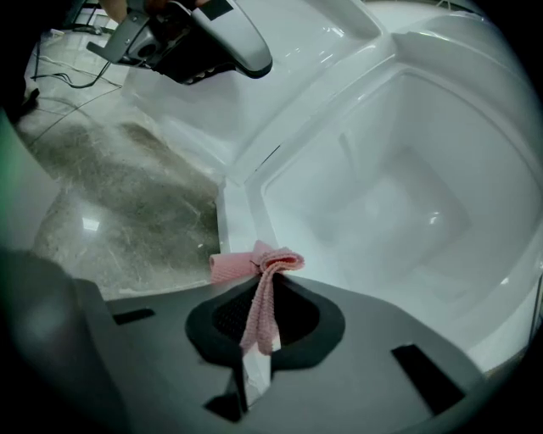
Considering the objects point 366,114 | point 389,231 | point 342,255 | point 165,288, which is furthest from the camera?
point 342,255

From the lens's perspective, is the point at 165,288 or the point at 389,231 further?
the point at 389,231

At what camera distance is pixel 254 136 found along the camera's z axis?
0.547 ft

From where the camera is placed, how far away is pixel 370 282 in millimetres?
183

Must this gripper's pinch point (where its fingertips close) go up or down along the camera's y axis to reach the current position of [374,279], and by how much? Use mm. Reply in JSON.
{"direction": "down", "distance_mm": 67}

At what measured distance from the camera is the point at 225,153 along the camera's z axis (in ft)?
0.613

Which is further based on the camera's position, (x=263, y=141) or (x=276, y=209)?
(x=276, y=209)

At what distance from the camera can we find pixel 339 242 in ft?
0.798

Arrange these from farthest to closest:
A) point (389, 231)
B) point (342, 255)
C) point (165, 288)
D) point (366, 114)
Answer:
point (342, 255) → point (389, 231) → point (366, 114) → point (165, 288)

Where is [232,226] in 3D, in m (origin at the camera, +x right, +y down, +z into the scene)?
(-0.046, 0.016, 0.149)

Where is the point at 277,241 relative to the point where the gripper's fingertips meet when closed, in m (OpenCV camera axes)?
(0.015, -0.020, 0.045)

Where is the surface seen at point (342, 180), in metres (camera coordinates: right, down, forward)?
(0.130, -0.060, 0.214)

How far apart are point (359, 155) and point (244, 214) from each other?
8.13 inches

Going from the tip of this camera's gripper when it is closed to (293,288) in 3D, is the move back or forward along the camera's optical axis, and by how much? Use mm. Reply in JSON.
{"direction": "back", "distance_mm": 27}

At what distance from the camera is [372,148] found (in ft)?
0.551

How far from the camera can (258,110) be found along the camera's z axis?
153mm

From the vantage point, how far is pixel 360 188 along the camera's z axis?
0.230m

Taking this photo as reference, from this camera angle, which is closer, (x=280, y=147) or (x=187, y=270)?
(x=187, y=270)

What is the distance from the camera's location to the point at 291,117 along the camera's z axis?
0.468ft

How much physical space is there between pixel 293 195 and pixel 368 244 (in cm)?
17.1

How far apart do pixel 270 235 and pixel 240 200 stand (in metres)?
0.071

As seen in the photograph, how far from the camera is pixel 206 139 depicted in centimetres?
17.4

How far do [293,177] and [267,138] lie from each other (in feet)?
0.224

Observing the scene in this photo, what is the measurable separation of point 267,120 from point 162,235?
198 mm

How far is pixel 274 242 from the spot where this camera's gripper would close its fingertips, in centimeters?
4.9

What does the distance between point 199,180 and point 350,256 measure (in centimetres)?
32.4

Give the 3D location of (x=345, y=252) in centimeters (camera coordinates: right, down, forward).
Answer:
(14.9, 7.8, 23.0)
